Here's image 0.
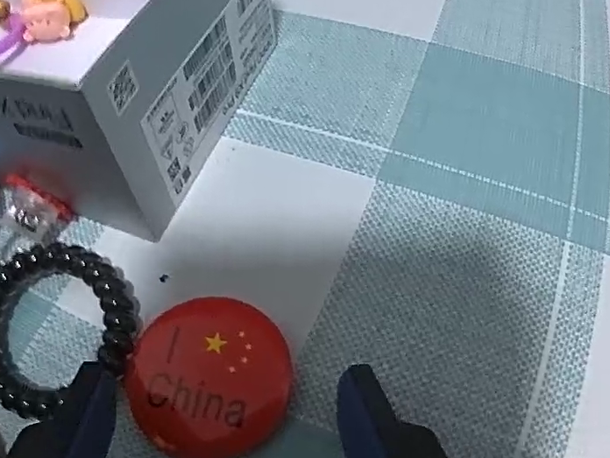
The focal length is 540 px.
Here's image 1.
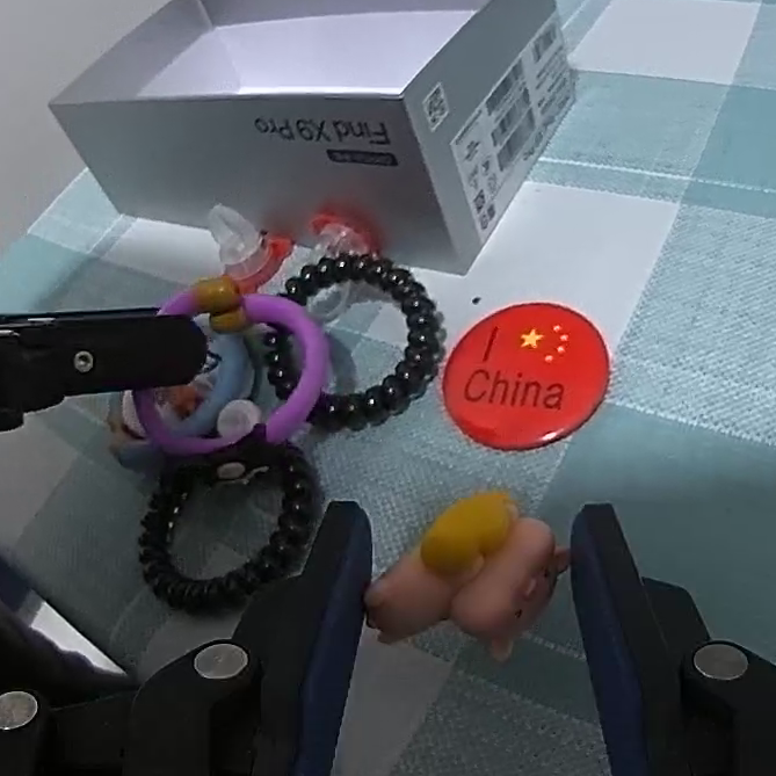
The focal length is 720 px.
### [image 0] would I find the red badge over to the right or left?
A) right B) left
B)

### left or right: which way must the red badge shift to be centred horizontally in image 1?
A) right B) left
B)

